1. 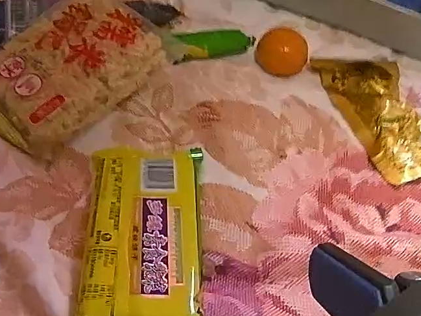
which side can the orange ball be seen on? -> right
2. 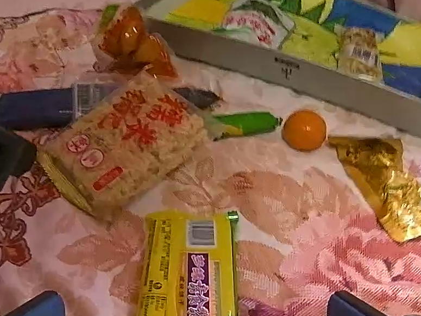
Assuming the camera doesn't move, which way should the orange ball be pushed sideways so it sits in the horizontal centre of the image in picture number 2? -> left
